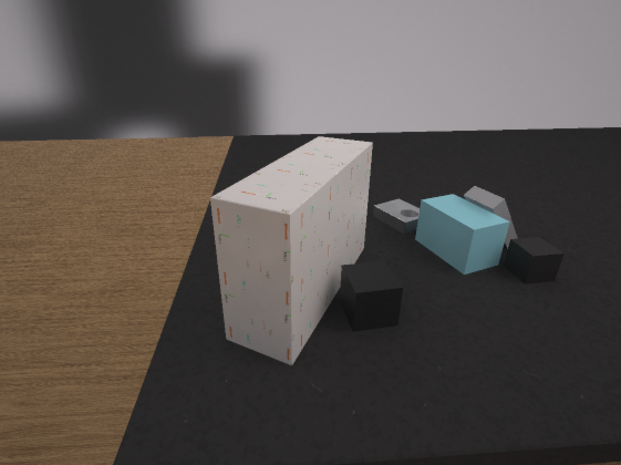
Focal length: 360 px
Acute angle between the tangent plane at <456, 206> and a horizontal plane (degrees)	0
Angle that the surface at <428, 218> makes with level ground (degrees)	90
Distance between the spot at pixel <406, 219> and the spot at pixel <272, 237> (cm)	36.5
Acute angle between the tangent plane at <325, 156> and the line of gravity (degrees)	90
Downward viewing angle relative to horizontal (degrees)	29
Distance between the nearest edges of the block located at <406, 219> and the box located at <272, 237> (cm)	9.0
